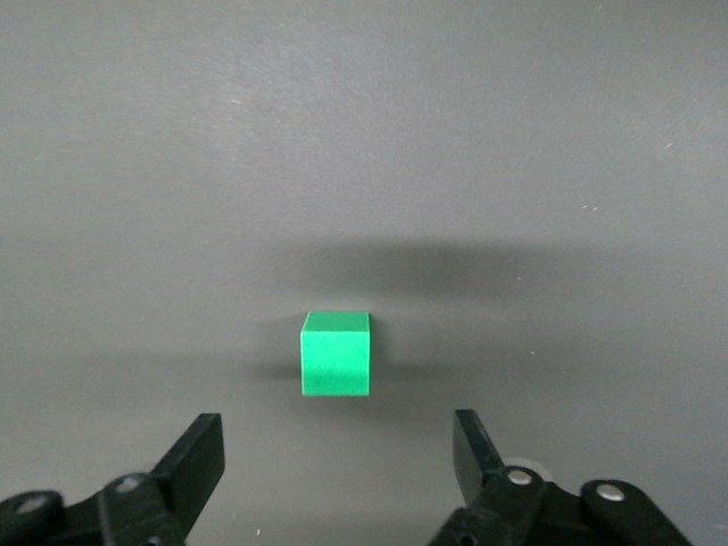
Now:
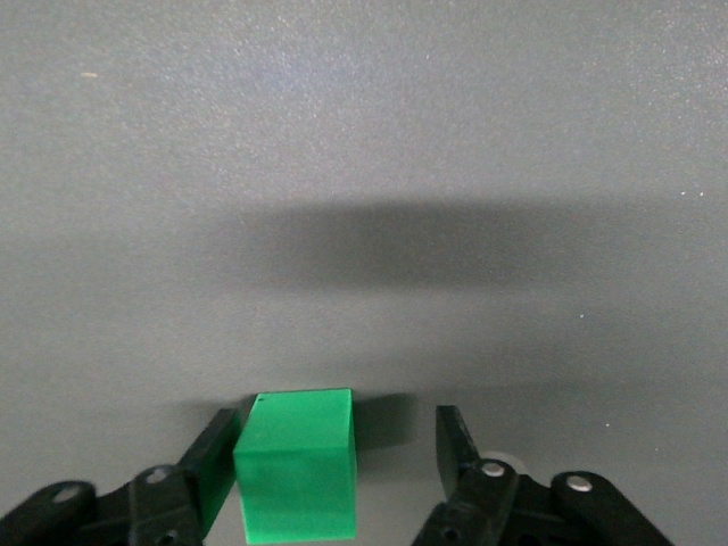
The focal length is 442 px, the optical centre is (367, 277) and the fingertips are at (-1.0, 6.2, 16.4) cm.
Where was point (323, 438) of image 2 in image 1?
[352, 329]
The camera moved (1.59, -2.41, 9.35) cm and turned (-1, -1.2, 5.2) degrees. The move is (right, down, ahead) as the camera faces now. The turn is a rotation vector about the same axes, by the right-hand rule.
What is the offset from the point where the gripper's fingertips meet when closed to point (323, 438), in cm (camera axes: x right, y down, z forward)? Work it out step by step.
Match in image 1: (352, 329)
Lens distortion: small
Corrected for the turn = (352, 329) rotated by (1, 1.2, -5.2) degrees = (366, 322)
Disparity in y = 322 - 438 = -116 px
Pixels from centre = 322 - 277 = 45 px
Depth = (focal length * move down - pixels from centre * move ahead) / disparity = (442 * (-2.41) - 45 * 9.35) / (-116) = (-1065.22 - 420.75) / (-116) = -1485.97 / (-116) = 12.8 cm
Right of the camera = (x - centre x) * depth / focal length = (323 - 367) * 12.8 / 442 = -1.3 cm
Down from the camera = (y - centre y) * depth / focal length = (438 - 277) * 12.8 / 442 = 4.7 cm
From the fingertips = (right, down, depth) - fingertips = (-1.3, 4.7, 12.8) - (-1.0, 6.2, 16.4) = (-0.3, -1.5, -3.6) cm
Is that point where the fingertips would close? no
